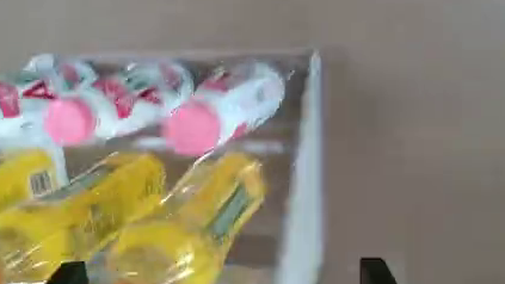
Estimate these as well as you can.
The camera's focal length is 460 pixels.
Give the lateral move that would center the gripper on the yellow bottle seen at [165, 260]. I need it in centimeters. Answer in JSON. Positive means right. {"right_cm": -4.4}
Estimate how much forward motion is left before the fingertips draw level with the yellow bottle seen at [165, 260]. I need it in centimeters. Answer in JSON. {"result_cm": 11.1}
